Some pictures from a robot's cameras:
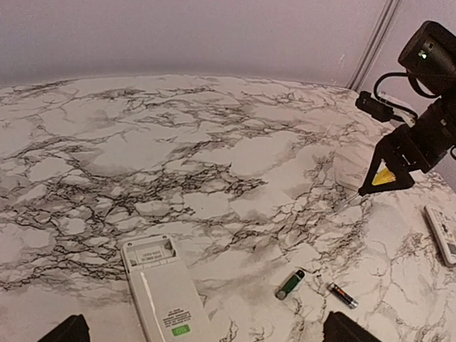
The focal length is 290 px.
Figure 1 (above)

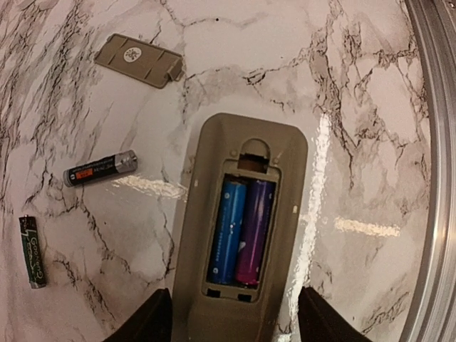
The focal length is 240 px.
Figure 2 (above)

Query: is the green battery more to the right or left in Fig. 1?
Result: right
